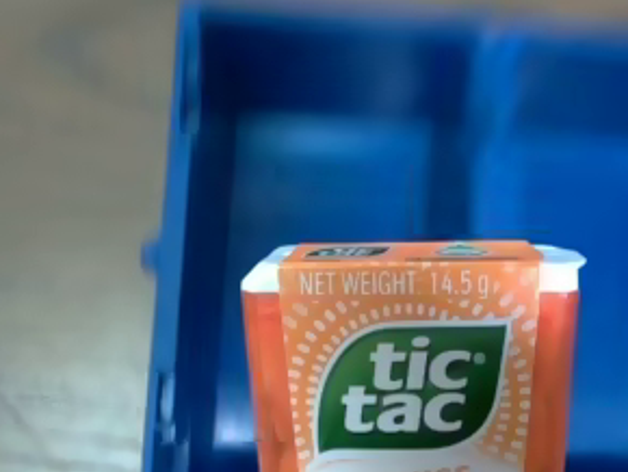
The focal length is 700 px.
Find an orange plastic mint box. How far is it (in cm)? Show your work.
Position in the image: (406, 332)
Edge pixels: (260, 453), (564, 453)
Size in the image = 564 - 260 = 304 px
Physical size ≈ 3.5 cm
Depth = focal length × physical size / size in the image = 700 × 3.5 / 304 = 8.1 cm
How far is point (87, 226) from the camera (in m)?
0.268
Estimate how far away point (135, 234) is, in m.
0.270
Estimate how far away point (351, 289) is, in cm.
8.0
